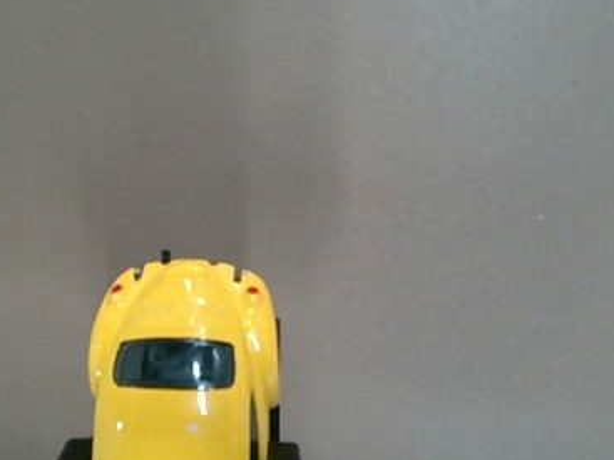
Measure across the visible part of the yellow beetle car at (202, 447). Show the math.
Real size ≈ 3.8 cm
Edge pixels: (94, 447), (266, 447)
Apparent size = 266 - 94 = 172 px
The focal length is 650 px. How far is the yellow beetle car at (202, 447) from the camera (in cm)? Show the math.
Depth = focal length × real size / apparent size = 650 × 3.8 / 172 = 14.4 cm
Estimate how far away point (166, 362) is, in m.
0.140
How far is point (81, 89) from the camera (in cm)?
22.7
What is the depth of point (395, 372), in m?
0.217
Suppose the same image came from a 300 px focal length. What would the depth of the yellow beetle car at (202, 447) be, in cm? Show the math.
Depth = focal length × real size / apparent size = 300 × 3.8 / 172 = 6.6 cm
